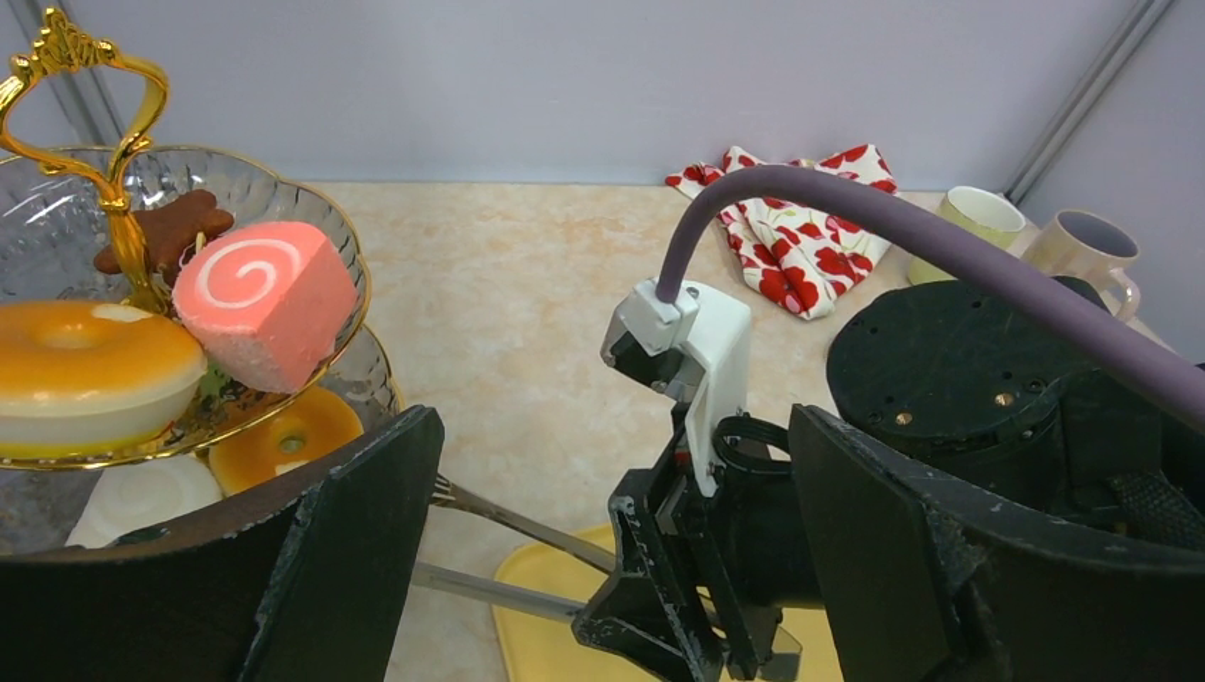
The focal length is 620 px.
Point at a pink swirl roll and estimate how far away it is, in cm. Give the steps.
Position in the image: (265, 290)
Edges: (212, 357), (328, 240)
Apparent size = √((328 - 212)² + (357 - 240)²) = 165 px
Physical size ≈ 5.7 cm
Distance from the camera = focal length · physical size / apparent size = 620 · 5.7 / 165 = 21.4 cm
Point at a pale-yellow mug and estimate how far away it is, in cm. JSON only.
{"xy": [976, 209], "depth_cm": 66.2}
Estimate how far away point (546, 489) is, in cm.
46.4
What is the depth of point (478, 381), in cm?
52.4
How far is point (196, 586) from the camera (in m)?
0.061
